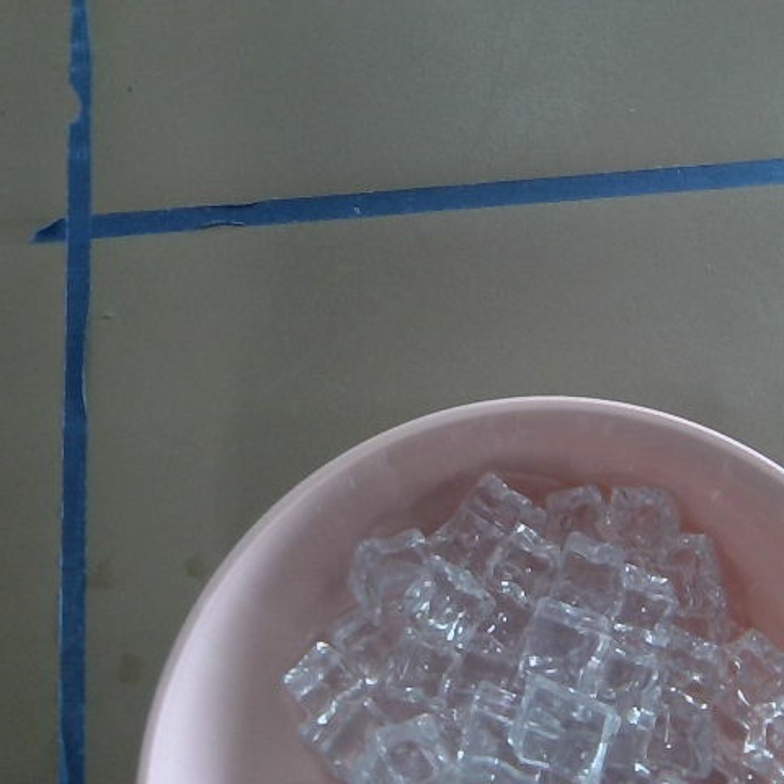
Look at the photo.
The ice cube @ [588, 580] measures 2.0 centimetres across.
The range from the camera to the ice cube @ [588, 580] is 23.9 centimetres.
